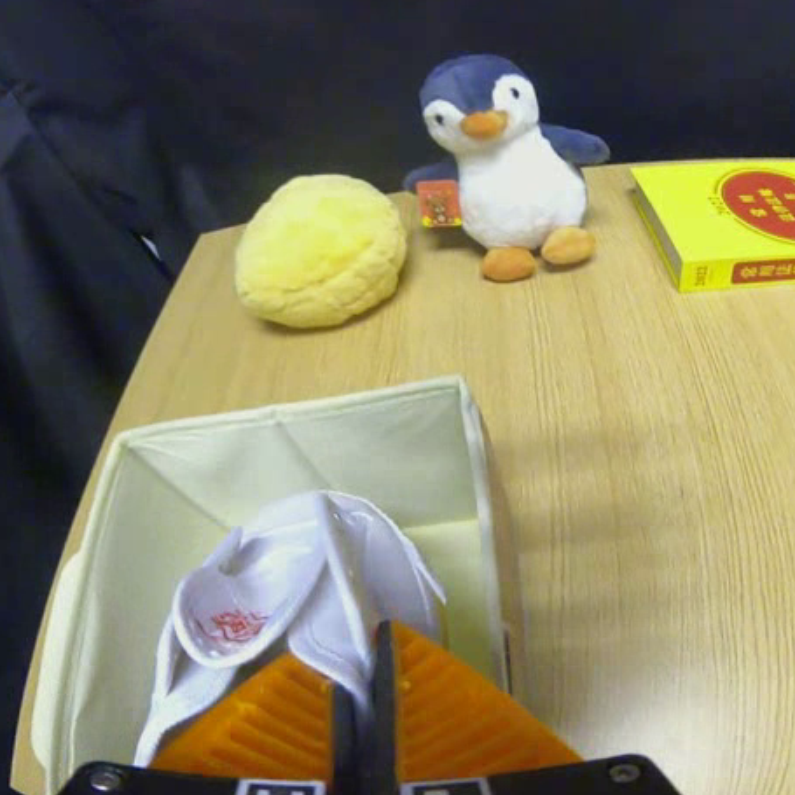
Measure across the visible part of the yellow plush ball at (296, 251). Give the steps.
Actual size ~ 14.6 cm
Edges: (236, 251), (404, 251)
Apparent size = 404 - 236 = 168 px
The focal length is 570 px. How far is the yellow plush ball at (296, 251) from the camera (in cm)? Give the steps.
Distance from the camera = focal length * actual size / apparent size = 570 * 14.6 / 168 = 49.5 cm
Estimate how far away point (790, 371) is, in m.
0.347
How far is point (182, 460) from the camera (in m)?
0.292
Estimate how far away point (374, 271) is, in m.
0.473
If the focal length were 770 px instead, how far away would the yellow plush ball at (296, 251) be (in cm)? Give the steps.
Distance from the camera = focal length * actual size / apparent size = 770 * 14.6 / 168 = 66.9 cm
